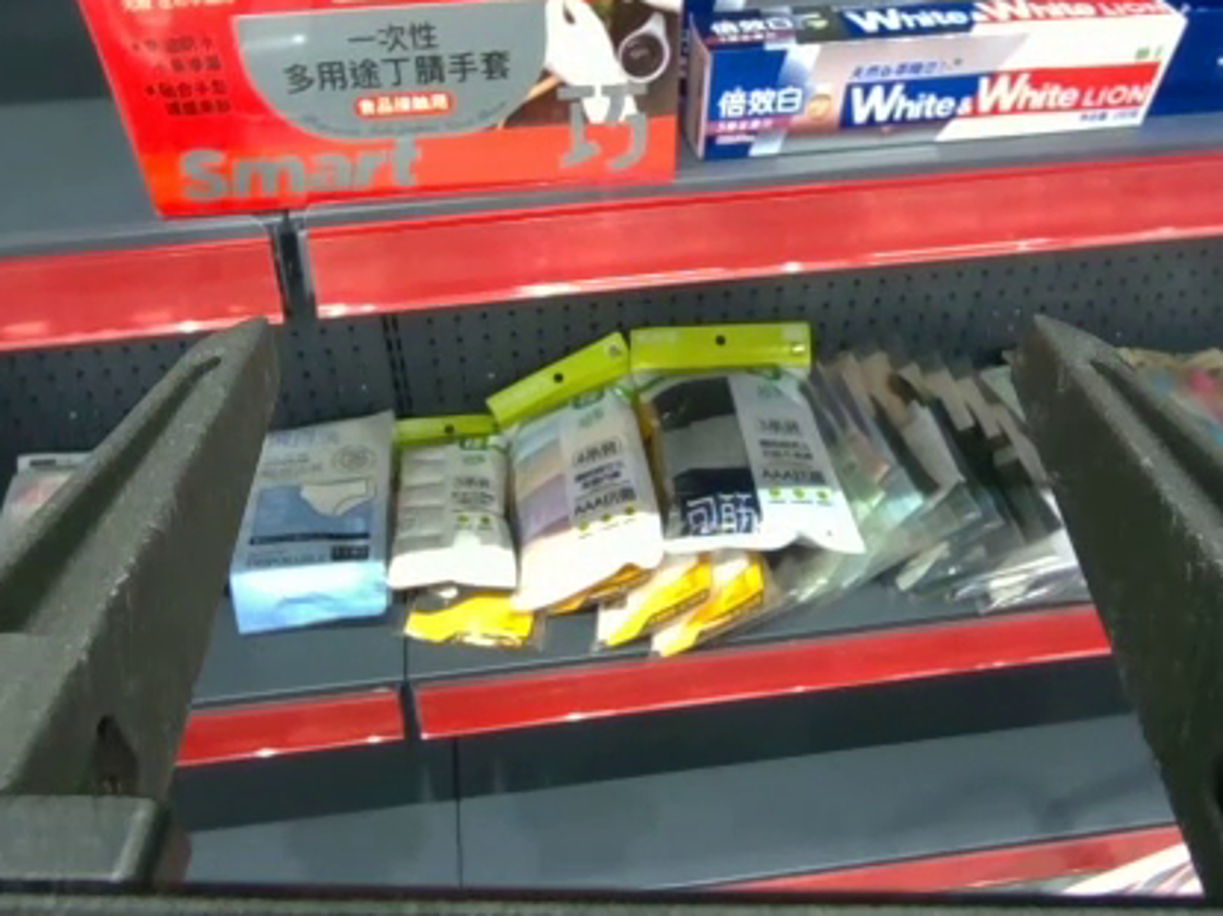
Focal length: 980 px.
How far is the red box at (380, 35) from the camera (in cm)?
38.1
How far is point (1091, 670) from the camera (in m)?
1.048
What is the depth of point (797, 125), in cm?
43.9
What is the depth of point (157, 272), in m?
0.423
